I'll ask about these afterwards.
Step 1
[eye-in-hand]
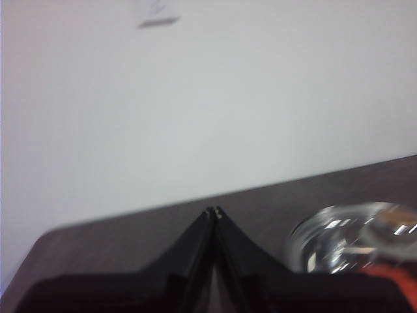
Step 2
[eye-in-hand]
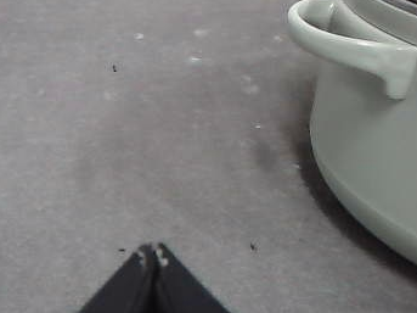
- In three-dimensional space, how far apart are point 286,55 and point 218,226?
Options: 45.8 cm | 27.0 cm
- 27.0 cm
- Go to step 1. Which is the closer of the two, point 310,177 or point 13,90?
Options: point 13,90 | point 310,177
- point 13,90
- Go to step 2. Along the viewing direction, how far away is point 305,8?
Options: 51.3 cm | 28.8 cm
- 28.8 cm
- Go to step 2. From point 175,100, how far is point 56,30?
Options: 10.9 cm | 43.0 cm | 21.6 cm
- 21.6 cm
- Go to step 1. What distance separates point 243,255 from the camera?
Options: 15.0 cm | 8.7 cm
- 8.7 cm
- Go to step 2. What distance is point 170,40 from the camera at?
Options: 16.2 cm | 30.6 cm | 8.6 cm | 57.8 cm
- 57.8 cm
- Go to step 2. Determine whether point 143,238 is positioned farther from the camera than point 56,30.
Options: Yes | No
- No
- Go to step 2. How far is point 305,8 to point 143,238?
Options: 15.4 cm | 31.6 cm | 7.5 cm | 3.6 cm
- 15.4 cm
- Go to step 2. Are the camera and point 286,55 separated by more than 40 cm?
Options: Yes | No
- Yes
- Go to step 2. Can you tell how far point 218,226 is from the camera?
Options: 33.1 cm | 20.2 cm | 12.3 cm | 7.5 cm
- 33.1 cm
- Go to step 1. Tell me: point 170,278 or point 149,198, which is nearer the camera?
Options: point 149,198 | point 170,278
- point 170,278
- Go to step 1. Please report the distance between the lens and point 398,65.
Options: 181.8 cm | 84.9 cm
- 84.9 cm
